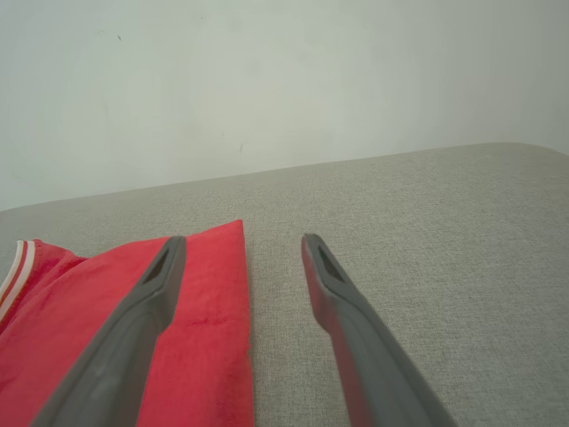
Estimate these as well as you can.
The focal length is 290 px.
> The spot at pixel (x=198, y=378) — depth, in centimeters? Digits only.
15.6
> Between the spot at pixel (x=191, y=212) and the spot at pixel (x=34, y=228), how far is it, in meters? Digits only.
0.254
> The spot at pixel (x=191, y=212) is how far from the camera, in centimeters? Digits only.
36.2
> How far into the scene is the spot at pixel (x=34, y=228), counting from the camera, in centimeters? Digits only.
38.8
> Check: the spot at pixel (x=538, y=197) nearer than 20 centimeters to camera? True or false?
false
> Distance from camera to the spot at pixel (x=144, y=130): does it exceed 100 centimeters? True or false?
false
